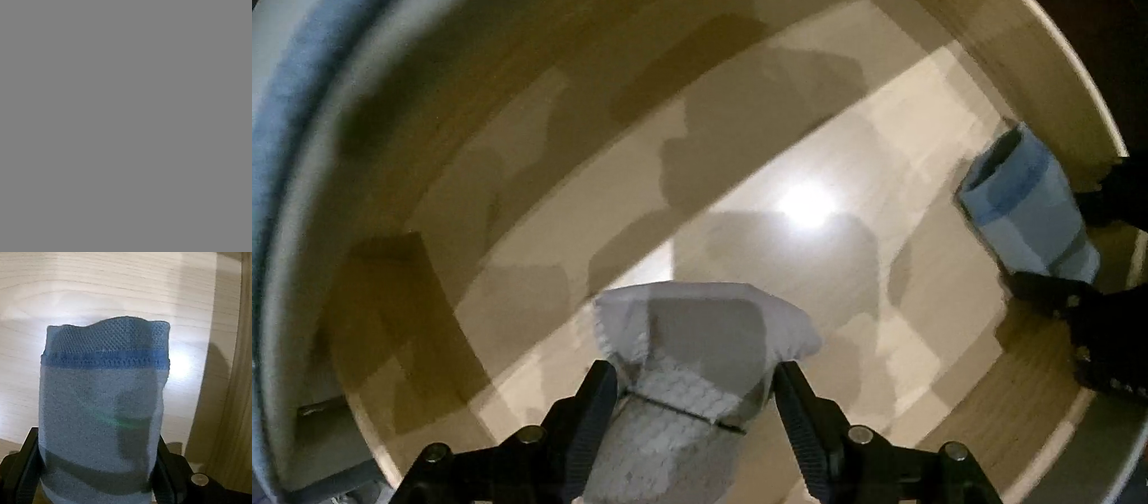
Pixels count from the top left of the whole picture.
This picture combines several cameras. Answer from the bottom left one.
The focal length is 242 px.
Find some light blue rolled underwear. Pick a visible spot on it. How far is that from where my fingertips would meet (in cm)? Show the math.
Where the fingertips would meet: pixel (93, 437), depth ≈ 12.9 cm
Light blue rolled underwear: pixel (101, 412), depth ≈ 7.9 cm
Forward = object depth - fingertip depth = 7.9 - 12.9 = -5.0 cm
Right of the fingertips ≈ 0.2 cm
Down from the fingertips ≈ -2.3 cm
Straight-line distance = √(forward² + right² + down²) = √((-5.0)² + 0.2² + (-2.3)²) = 5.5 cm
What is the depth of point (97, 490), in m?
0.086
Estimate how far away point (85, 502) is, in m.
0.088
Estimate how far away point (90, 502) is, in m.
0.087
